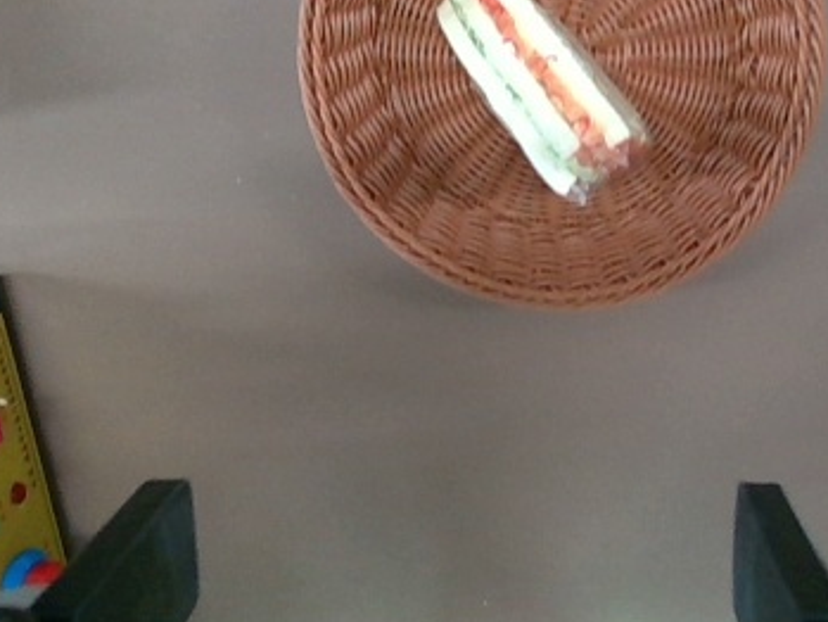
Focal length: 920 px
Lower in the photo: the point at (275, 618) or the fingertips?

The point at (275, 618) is lower in the photo.

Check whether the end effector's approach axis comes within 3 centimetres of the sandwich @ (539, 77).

no

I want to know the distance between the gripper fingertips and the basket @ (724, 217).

The basket @ (724, 217) lies roughly 39.4 centimetres from the fingertips.

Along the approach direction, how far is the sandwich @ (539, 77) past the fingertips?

Along the gripper's pointing direction, the sandwich @ (539, 77) lies ahead of the fingertips by 32.5 centimetres.

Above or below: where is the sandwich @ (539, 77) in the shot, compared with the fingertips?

In the shot, the sandwich @ (539, 77) is above the fingertips.

